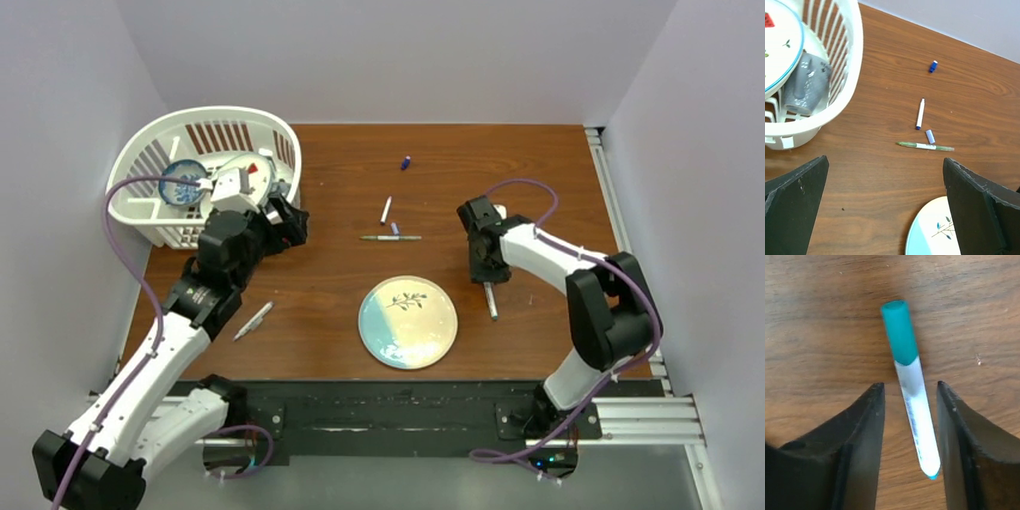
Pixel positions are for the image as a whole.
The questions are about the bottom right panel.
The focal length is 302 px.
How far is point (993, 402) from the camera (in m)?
0.189
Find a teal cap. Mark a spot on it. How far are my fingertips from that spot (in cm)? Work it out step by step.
Where the fingertips would meet: at (909, 389), depth ≈ 14.9 cm
Teal cap: at (901, 331), depth ≈ 14.3 cm
Forward = object depth - fingertip depth = 14.3 - 14.9 = -0.6 cm
Right of the fingertips ≈ -0.4 cm
Down from the fingertips ≈ -2.8 cm
Total distance = sqrt(forward^2 + right^2 + down^2) = sqrt((-0.6)^2 + (-0.4)^2 + (-2.8)^2) = 2.9 cm
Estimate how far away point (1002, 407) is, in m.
0.192
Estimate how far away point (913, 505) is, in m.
0.227
